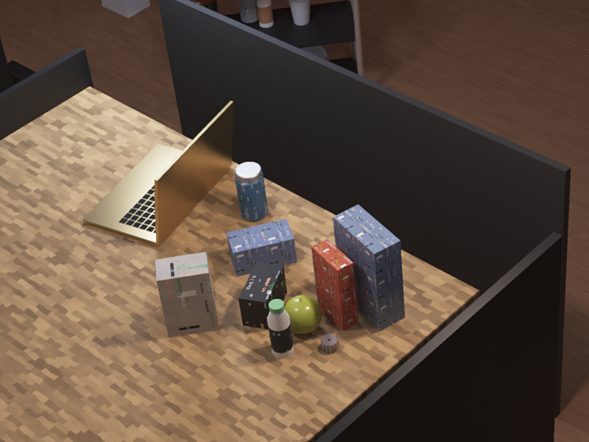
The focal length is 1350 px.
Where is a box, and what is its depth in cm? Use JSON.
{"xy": [261, 246], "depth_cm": 289.9}
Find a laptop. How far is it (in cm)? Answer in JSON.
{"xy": [171, 186], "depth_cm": 296.8}
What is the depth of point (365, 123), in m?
3.290
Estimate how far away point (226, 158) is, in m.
3.188
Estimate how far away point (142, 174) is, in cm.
322.9
